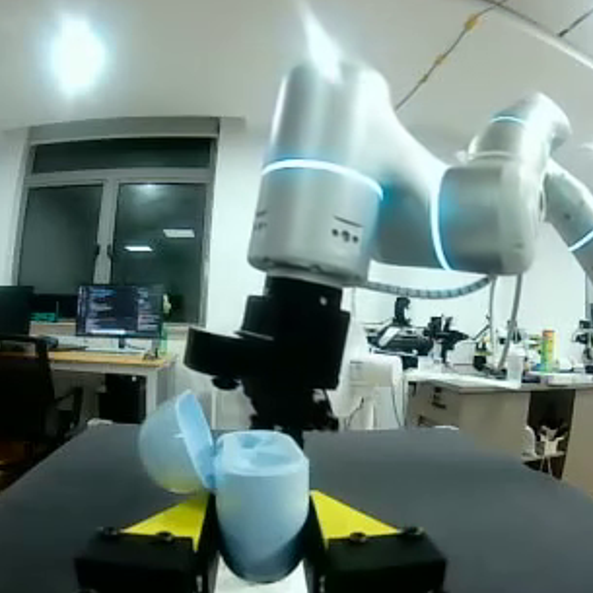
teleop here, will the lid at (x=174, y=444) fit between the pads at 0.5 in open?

no

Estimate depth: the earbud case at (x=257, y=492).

11.0 cm from the camera.

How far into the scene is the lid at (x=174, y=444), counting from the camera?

Roughly 11.6 cm.

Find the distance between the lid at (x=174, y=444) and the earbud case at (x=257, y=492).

approx 2.8 cm

